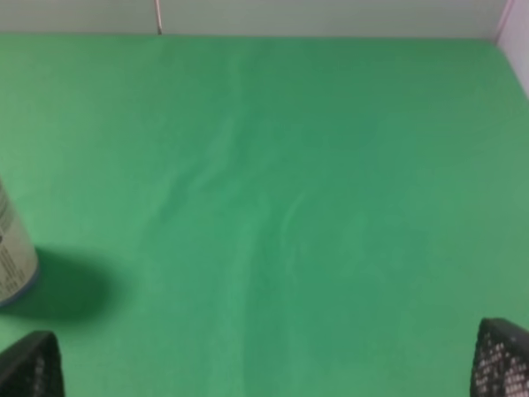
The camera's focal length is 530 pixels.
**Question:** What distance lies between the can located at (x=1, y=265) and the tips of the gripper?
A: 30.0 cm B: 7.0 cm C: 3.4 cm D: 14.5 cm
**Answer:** A

